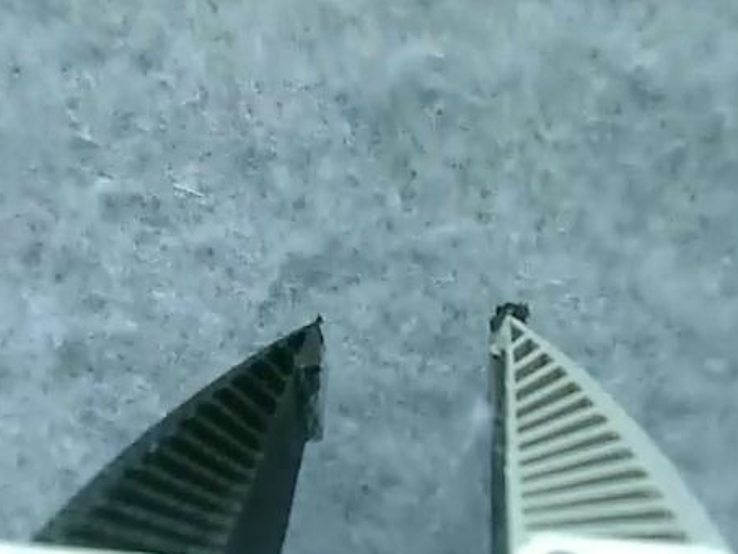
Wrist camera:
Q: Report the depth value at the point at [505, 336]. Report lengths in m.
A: 0.13m
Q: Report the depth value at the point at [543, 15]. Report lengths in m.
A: 0.13m
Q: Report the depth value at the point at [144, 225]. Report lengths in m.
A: 0.14m
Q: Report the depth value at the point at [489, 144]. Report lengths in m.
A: 0.13m
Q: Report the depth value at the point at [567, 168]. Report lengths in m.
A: 0.13m
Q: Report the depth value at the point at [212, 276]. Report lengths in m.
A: 0.14m
